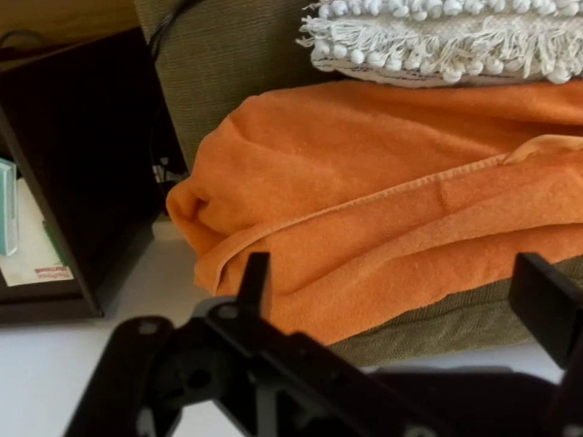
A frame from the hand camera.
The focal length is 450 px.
**Question:** Locate the towel and estimate the distance from the camera (inches).
**Answer:** column 360, row 150, 18.1 inches

**Question:** Would you say the fringed pillow at column 495, row 43 sits under 30 inches away from the camera? True or false?
**Answer:** true

